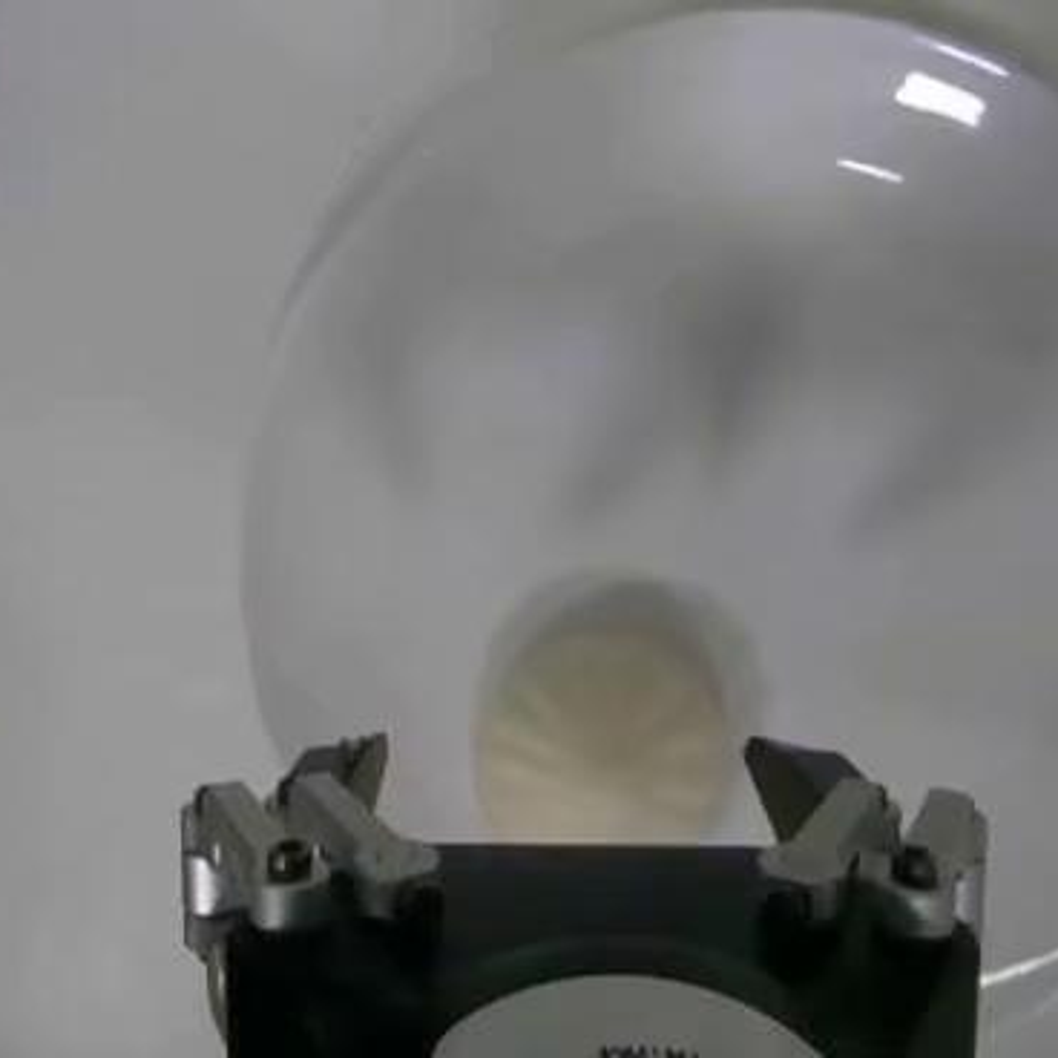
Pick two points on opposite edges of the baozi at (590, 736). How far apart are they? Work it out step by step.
Actual size ≈ 7.6 cm
Opposite edges: (478, 736), (725, 736)
Size in the image = 725 − 478 = 247 px
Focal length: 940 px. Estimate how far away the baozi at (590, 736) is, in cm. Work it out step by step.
Distance from the camera = focal length × actual size / size in the image = 940 × 7.6 / 247 = 28.9 cm
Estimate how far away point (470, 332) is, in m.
0.289
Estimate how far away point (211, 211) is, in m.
0.305
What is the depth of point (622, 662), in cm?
29.2
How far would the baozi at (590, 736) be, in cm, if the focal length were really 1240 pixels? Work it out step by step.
Distance from the camera = focal length × actual size / size in the image = 1240 × 7.6 / 247 = 38.2 cm
